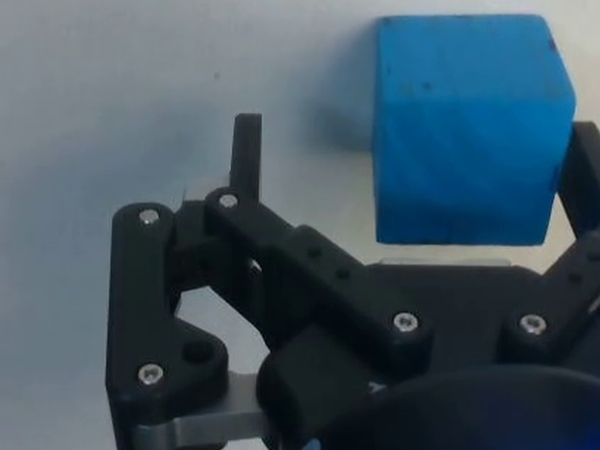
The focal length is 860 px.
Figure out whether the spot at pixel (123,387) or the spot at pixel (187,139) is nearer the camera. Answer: the spot at pixel (123,387)
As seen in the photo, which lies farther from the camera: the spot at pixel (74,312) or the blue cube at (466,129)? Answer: the spot at pixel (74,312)
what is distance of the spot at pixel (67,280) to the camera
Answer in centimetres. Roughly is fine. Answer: ~34 cm
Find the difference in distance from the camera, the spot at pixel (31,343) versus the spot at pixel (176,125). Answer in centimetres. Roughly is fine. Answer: ~7 cm
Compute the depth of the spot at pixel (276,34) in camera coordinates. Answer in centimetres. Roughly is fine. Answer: ~27 cm
